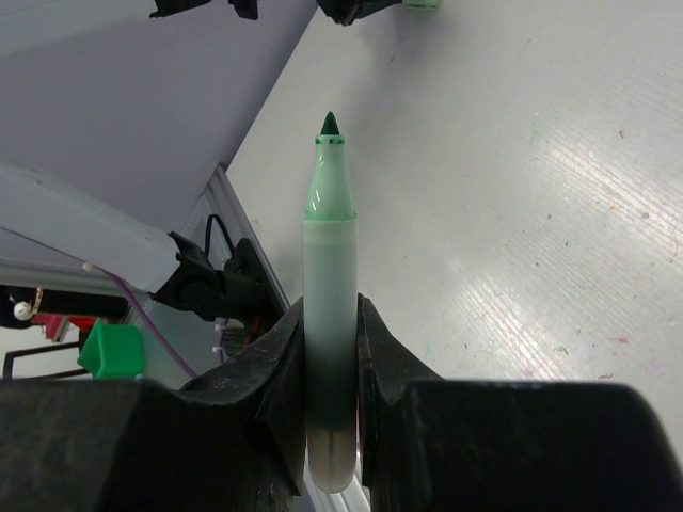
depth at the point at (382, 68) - 50 cm
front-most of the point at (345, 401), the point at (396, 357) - the point at (396, 357)
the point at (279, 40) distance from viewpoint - 66 cm
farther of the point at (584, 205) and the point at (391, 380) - the point at (584, 205)
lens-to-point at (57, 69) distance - 55 cm
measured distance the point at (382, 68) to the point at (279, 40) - 25 cm
